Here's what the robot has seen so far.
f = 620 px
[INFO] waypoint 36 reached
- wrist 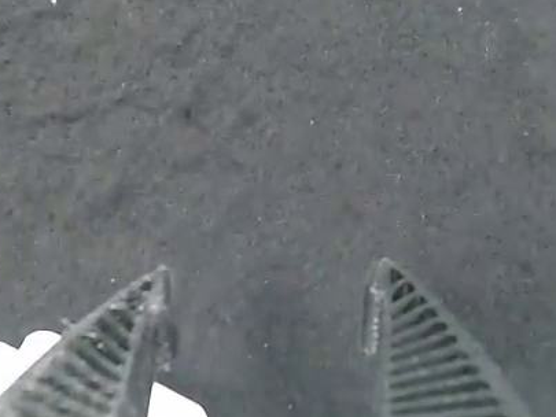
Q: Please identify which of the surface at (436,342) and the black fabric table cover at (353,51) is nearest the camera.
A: the surface at (436,342)
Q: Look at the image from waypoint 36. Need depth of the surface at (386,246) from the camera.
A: roughly 192 millimetres
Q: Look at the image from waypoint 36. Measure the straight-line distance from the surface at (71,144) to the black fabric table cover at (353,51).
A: roughly 93 millimetres
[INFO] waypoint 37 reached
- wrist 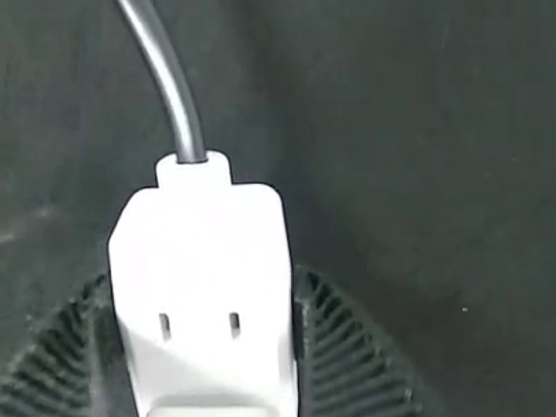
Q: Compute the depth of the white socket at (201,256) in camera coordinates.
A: roughly 115 millimetres
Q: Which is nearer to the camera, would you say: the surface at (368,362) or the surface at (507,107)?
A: the surface at (368,362)
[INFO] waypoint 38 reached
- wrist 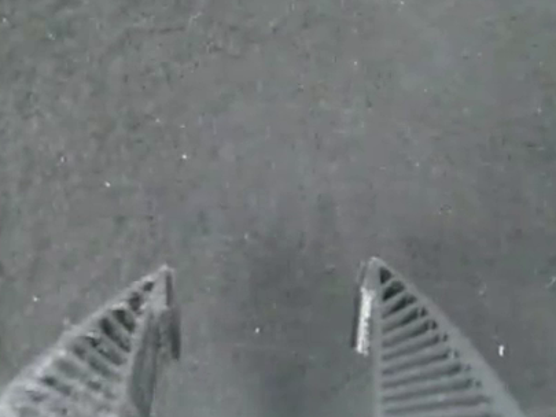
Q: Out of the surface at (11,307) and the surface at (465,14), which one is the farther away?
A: the surface at (465,14)
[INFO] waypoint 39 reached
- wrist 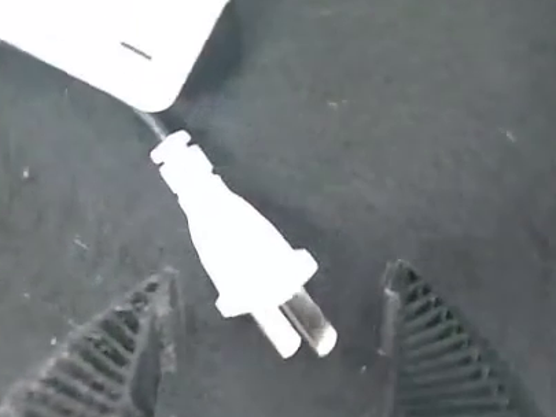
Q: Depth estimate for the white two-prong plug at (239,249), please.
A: roughly 116 millimetres
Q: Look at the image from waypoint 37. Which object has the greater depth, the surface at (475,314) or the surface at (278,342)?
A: the surface at (475,314)
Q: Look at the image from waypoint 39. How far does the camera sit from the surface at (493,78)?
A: roughly 134 millimetres
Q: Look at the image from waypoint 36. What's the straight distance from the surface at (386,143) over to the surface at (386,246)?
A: roughly 33 millimetres
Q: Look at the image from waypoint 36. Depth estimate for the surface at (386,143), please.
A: roughly 199 millimetres
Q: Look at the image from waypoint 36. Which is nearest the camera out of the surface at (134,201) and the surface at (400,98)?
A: the surface at (134,201)
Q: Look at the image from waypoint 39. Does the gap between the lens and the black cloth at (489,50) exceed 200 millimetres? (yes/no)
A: no
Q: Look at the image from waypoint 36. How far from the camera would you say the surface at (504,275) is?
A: roughly 201 millimetres
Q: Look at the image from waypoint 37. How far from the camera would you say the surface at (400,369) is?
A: roughly 103 millimetres
